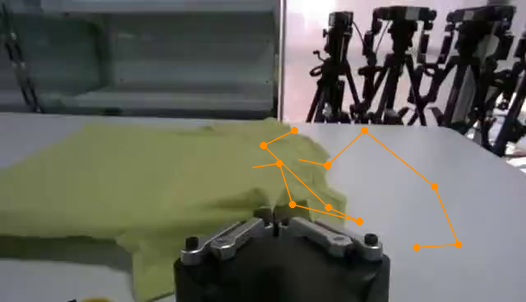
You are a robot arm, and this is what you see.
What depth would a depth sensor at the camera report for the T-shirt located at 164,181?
Approx. 39 centimetres.
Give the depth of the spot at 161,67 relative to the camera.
Approx. 141 centimetres.
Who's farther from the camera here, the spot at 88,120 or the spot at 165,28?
The spot at 165,28.
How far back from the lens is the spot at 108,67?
Approx. 142 centimetres.
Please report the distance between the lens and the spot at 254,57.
Approx. 135 centimetres.
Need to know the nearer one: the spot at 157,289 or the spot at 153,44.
The spot at 157,289.
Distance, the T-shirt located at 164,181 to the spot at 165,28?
Approx. 120 centimetres.
